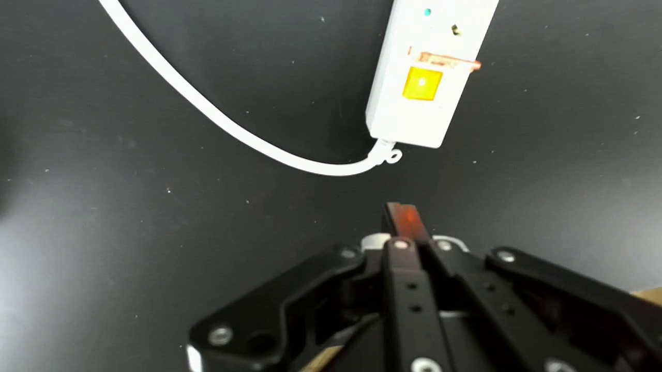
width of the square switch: 0.02 meters
